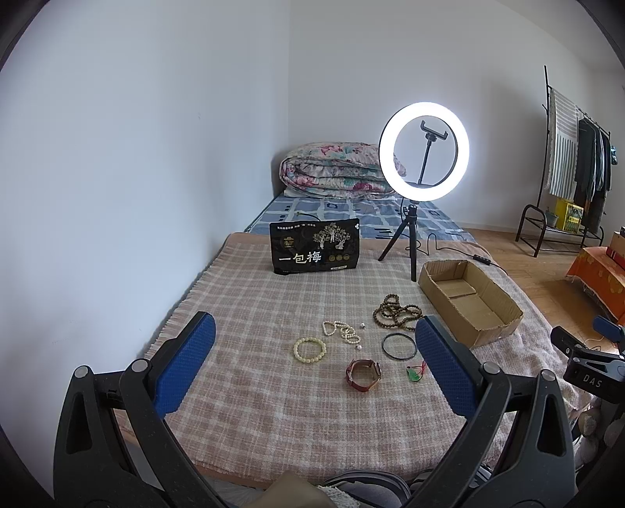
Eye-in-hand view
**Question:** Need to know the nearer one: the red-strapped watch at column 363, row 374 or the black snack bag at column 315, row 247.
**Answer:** The red-strapped watch.

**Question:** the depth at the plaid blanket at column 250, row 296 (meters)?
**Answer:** 0.547 meters.

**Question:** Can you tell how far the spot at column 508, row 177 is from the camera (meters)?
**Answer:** 1.623 meters.

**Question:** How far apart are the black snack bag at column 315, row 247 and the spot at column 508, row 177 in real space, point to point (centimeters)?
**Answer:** 216.8 centimeters.

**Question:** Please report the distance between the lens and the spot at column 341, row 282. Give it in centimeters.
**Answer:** 61.2 centimeters.

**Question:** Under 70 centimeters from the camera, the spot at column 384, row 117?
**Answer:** No.

